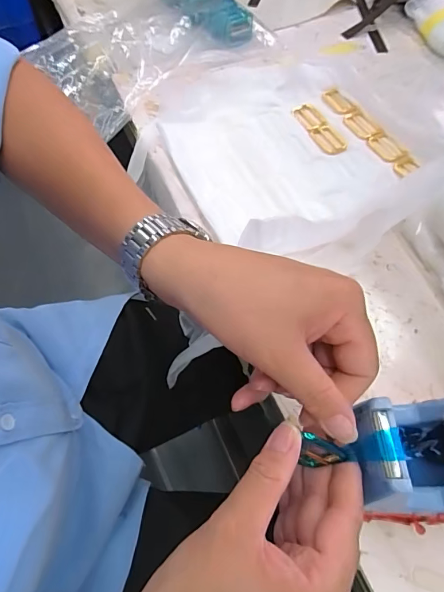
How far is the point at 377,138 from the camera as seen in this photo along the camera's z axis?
512mm

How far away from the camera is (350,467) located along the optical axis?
239 mm

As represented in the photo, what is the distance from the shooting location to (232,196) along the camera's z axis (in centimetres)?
46.4

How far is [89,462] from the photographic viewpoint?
0.354 metres

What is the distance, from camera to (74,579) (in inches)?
11.79

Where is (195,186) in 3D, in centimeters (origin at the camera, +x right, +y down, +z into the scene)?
(-3.4, -12.3, 46.4)

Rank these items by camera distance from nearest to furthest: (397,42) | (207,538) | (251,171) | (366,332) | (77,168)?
1. (207,538)
2. (366,332)
3. (77,168)
4. (251,171)
5. (397,42)

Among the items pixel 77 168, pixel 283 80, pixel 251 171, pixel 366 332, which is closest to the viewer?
pixel 366 332

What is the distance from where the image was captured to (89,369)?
1.343ft

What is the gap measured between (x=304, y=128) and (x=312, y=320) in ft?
1.198

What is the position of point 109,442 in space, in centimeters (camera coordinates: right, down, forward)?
(-11.8, 15.3, 38.2)

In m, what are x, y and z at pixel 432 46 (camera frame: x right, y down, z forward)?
(0.285, -0.339, 0.610)

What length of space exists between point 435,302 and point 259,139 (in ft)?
0.897

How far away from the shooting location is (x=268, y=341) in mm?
221

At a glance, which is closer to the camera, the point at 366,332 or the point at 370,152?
the point at 366,332

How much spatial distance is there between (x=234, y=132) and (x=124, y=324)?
0.269 meters

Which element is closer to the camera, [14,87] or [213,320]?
[213,320]

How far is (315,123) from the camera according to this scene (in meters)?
0.524

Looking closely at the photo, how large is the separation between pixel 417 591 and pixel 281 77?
55.9 centimetres

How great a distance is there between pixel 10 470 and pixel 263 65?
57.4 cm

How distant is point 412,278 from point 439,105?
11.98 inches

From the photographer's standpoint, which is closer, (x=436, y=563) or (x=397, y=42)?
(x=436, y=563)

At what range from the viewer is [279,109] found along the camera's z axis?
1.728 feet
